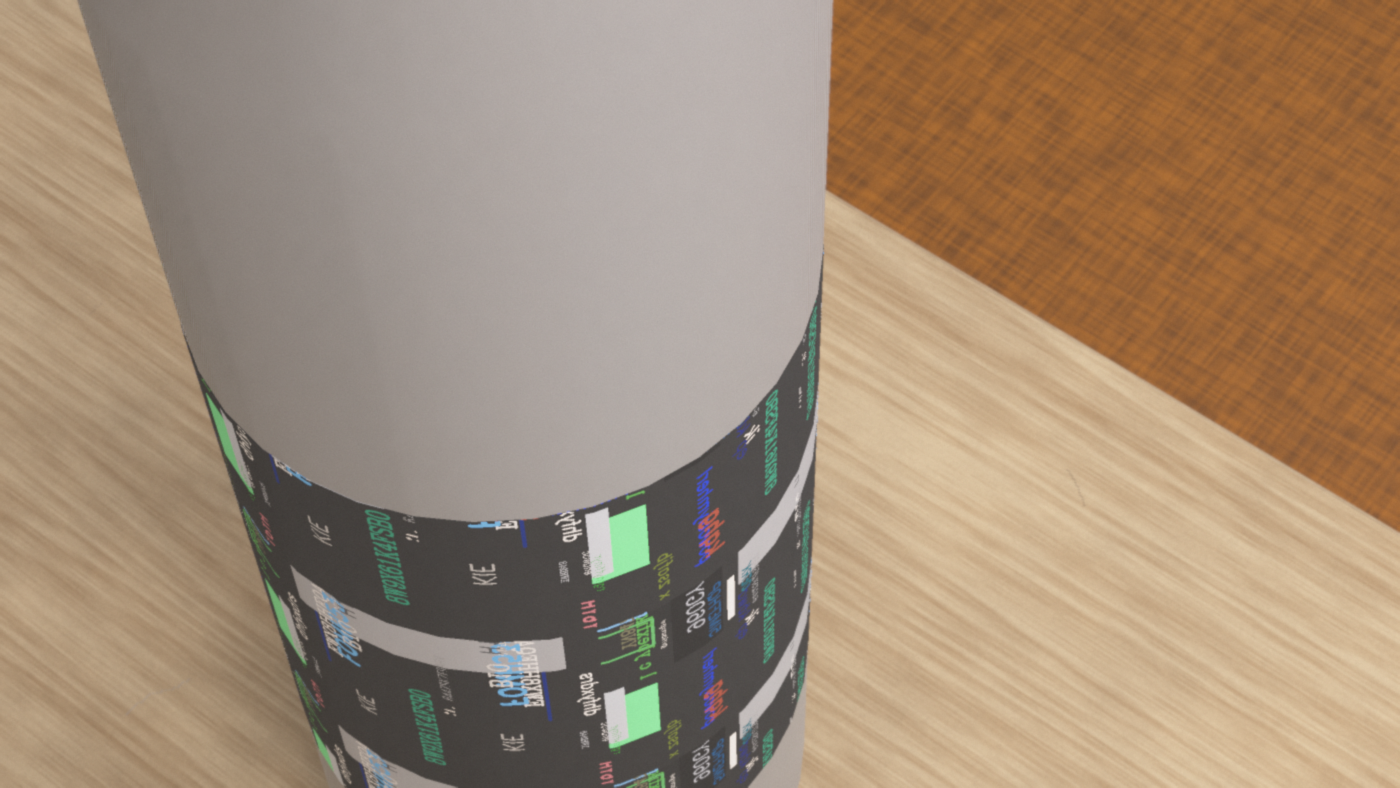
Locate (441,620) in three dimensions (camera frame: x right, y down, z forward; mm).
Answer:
(-35, 31, 361)

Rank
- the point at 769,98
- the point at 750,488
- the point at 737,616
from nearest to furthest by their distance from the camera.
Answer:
the point at 769,98 < the point at 750,488 < the point at 737,616

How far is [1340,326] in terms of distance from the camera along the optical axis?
1.269 metres

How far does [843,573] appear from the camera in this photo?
20.02 inches

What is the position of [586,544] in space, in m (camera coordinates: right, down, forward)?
(-0.015, 0.020, 0.345)

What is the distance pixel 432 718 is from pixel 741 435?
2.94 inches

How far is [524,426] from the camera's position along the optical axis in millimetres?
319

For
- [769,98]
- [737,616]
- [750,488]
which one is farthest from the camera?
[737,616]

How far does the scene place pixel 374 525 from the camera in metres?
0.343

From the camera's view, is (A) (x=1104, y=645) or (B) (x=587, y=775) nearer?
(B) (x=587, y=775)

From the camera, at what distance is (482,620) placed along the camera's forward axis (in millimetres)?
359

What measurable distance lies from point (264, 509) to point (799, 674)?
11.4 centimetres

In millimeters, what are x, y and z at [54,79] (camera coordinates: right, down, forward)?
(-141, -69, 578)

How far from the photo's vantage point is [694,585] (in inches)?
14.51

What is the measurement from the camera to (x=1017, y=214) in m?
1.308

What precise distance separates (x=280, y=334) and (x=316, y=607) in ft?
0.249

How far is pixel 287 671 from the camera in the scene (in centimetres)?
49.9

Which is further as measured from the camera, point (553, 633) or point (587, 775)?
point (587, 775)

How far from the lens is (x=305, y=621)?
387 millimetres

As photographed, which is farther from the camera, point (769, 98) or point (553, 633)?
point (553, 633)

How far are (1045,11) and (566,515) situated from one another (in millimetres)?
1081

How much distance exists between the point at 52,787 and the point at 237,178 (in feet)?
0.764

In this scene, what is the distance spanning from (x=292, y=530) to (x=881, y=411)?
19.3 cm
